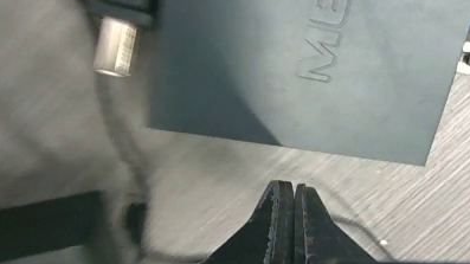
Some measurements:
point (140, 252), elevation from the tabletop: 0 cm
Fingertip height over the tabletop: 4 cm
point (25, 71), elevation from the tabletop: 0 cm
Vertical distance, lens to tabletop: 17 cm
